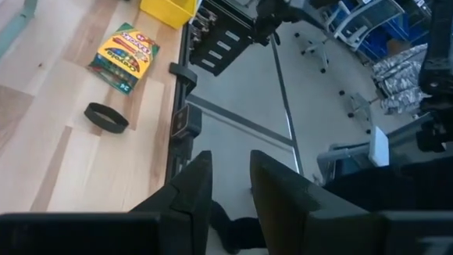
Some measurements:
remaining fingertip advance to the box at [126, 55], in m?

Approx. 0.306 metres.

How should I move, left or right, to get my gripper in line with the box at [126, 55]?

Left.

